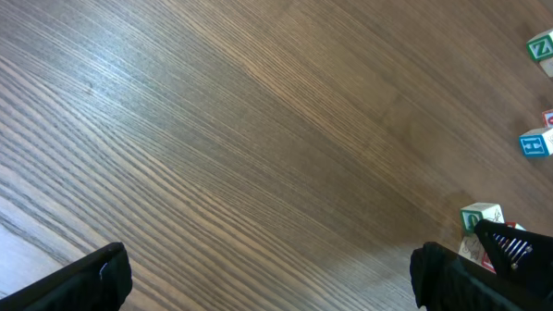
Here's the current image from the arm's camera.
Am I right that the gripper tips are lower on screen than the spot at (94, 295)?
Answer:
no
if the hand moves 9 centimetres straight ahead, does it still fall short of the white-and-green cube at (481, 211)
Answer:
yes
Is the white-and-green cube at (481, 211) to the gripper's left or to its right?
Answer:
right
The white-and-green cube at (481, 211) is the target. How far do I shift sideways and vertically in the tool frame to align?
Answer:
right: 23.8 centimetres; down: 14.0 centimetres
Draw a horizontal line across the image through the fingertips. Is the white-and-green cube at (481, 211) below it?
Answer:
no
